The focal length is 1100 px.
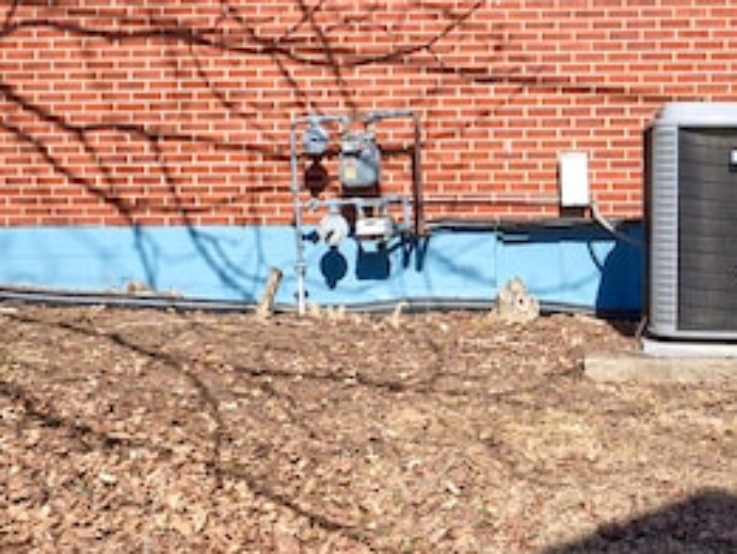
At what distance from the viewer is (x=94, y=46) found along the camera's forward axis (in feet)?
24.9

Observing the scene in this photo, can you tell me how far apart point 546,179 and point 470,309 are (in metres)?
0.98

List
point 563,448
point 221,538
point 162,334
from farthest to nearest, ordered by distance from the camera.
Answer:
point 162,334 → point 563,448 → point 221,538

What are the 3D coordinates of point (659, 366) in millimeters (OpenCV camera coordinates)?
(1526, 472, 5675)

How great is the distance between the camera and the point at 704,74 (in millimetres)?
6789

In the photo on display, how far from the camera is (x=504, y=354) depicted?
6.22 metres

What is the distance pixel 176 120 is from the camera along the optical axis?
7.56 metres

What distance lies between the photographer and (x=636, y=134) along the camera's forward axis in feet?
22.7

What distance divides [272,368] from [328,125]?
6.74 feet

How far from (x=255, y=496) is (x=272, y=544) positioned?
39 centimetres

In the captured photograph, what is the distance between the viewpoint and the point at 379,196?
24.0 feet

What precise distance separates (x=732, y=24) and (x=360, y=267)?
2.93 m

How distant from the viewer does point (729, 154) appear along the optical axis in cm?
556

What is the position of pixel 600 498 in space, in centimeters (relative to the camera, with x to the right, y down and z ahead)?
(89, 85, 422)

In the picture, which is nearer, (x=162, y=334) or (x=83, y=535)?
(x=83, y=535)

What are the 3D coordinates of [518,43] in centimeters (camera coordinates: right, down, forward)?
(97, -152, 703)

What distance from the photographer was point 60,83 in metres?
7.68

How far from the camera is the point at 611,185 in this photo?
6970 millimetres

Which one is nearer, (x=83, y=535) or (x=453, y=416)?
(x=83, y=535)

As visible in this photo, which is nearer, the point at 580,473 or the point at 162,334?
the point at 580,473

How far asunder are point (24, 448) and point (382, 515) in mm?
1547

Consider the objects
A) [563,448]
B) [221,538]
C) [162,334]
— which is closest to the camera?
[221,538]

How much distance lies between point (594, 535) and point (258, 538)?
46.3 inches
